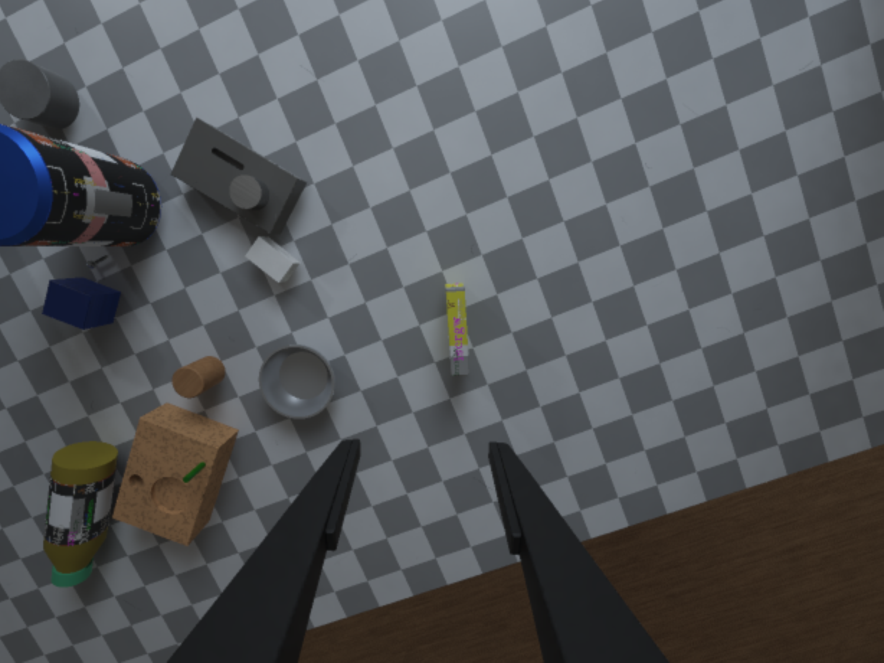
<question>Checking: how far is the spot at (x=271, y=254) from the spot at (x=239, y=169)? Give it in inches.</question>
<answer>roughly 2.8 inches</answer>
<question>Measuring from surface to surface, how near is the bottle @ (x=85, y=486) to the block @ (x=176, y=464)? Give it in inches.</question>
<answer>roughly 0.6 inches</answer>
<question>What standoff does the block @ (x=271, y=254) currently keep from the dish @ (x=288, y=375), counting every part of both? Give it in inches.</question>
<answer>roughly 2.1 inches</answer>
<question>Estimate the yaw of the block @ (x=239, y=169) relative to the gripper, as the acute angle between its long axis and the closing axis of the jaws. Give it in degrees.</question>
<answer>roughly 30 deg</answer>
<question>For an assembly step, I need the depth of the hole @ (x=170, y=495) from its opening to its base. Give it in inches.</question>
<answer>roughly 0.2 inches</answer>
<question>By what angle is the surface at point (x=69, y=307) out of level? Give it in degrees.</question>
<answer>roughly 0 deg</answer>
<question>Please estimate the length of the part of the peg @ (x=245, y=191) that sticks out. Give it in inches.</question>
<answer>roughly 0.6 inches</answer>
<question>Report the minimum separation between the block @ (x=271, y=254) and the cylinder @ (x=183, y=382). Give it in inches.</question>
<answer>roughly 3.8 inches</answer>
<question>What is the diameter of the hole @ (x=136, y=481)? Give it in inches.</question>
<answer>roughly 0.5 inches</answer>
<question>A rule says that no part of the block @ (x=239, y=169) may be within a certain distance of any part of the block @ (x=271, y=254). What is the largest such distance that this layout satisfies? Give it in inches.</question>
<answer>roughly 0.3 inches</answer>
